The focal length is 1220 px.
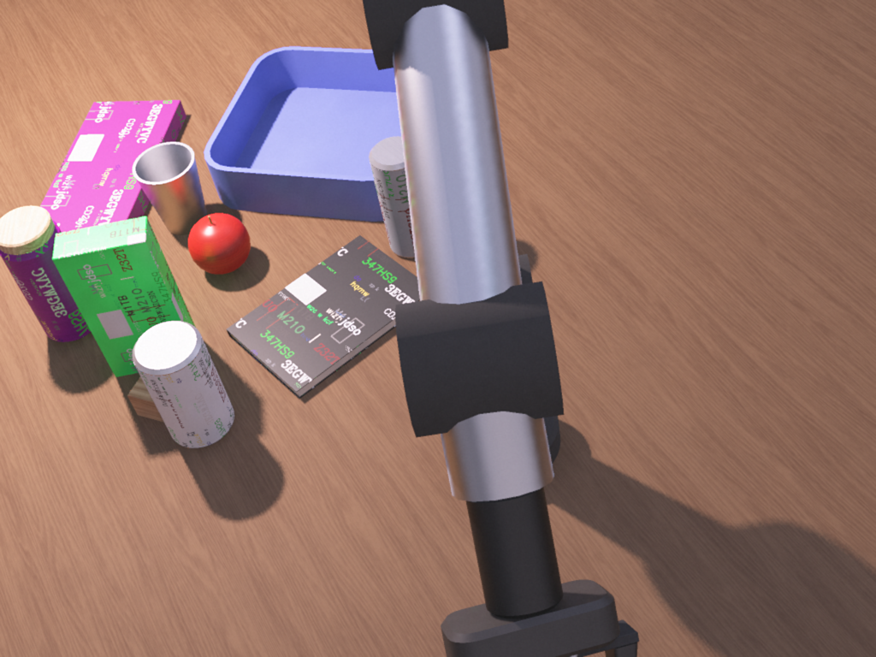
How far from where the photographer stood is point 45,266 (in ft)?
4.048

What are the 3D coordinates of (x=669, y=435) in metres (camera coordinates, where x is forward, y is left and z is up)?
(1.127, -0.214, -0.099)

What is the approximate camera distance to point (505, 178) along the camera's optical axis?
26.64 inches

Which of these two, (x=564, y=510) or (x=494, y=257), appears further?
(x=564, y=510)

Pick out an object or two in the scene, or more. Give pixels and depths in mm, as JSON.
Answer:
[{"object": "bin", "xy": [305, 134], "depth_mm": 1495}, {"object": "jar", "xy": [40, 272], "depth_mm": 1235}]

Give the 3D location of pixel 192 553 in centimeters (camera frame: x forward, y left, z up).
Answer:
(111.5, 22.5, -20.7)

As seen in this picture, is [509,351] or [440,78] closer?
[509,351]

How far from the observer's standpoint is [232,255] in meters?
1.319

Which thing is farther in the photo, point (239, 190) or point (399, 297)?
point (239, 190)

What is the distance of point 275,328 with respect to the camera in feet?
4.172

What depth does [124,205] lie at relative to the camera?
1.417m

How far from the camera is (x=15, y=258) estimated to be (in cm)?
122.1

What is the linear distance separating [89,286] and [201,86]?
1.663ft

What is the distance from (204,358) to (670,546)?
0.455 meters

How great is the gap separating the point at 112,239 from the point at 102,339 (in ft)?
0.421

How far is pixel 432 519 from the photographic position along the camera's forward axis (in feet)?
3.618

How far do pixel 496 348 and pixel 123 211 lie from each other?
2.947 feet

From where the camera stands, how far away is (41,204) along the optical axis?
1.440m
